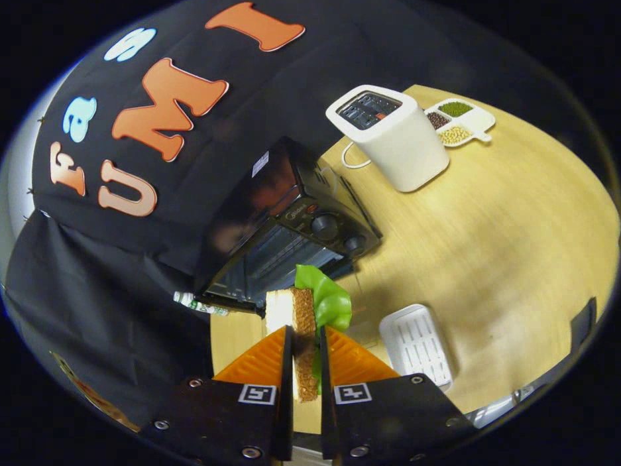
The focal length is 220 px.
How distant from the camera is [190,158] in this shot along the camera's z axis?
1.949ft

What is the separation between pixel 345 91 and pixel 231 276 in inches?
25.91

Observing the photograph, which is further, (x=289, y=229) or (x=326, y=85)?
(x=326, y=85)

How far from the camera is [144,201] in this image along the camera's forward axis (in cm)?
67.1

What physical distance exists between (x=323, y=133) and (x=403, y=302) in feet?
1.930

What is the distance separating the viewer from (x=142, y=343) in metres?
0.615

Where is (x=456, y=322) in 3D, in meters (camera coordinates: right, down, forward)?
(0.191, 0.130, 0.211)

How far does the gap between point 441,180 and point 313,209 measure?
0.805 feet

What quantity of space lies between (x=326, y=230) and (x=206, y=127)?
0.557 meters

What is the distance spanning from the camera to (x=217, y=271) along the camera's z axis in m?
0.311

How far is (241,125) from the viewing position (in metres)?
0.550

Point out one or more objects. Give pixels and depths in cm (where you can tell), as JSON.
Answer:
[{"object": "light wooden table", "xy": [509, 244]}, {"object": "toaster oven", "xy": [297, 225], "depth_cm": 26.2}, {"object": "black cloth wall", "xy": [91, 291]}]

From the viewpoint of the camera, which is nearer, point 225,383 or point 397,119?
point 225,383

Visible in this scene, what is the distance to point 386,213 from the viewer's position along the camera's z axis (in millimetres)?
371

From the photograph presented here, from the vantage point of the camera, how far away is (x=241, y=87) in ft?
1.478

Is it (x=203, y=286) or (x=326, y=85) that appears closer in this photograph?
(x=203, y=286)

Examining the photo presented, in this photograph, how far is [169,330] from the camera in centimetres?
76.3

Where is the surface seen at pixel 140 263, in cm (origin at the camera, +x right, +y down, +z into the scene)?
(-85.4, 16.8, 84.1)
